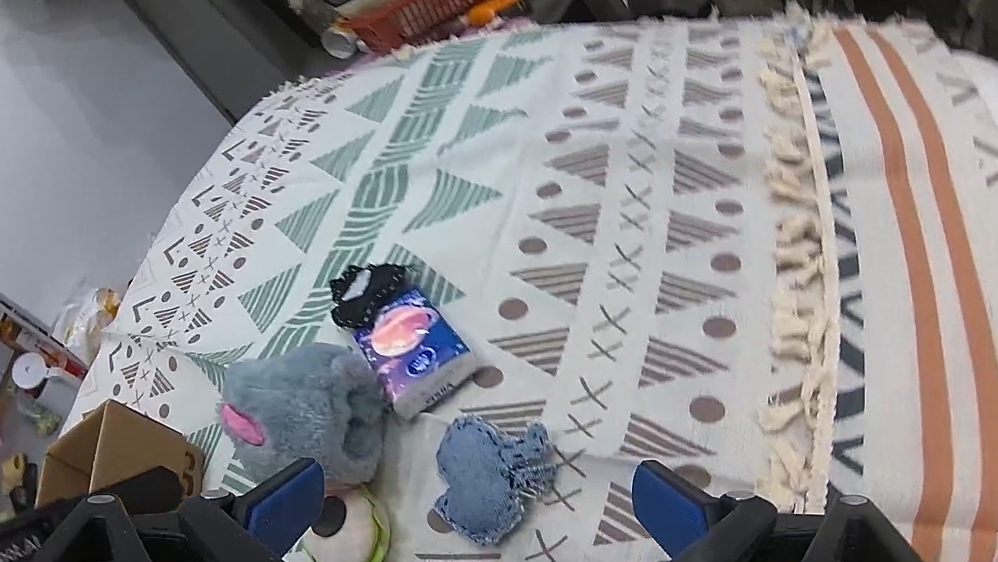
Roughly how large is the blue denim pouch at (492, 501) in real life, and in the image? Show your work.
Actual size: about 5.7 cm
Edge pixels: (488, 544), (499, 429)
Apparent size = sqrt((499 - 488)^2 + (544 - 429)^2) = 116 px
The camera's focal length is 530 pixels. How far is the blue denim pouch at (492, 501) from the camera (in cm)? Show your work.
Depth = focal length * actual size / apparent size = 530 * 5.7 / 116 = 26.0 cm
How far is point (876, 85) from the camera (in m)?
0.268
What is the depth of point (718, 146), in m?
0.308
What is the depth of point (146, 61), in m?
1.247
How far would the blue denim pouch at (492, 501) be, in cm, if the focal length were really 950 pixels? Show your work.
Depth = focal length * actual size / apparent size = 950 * 5.7 / 116 = 46.7 cm
